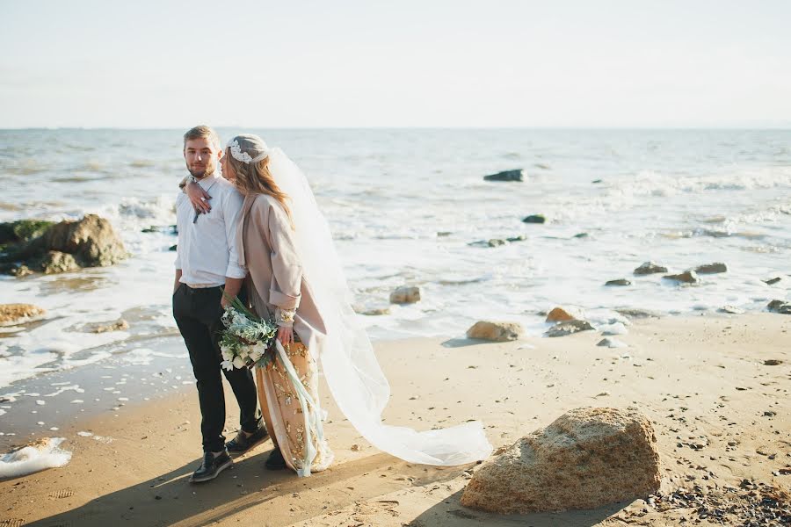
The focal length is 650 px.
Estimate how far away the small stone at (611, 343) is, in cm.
684.4
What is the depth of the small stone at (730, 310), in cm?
820.3
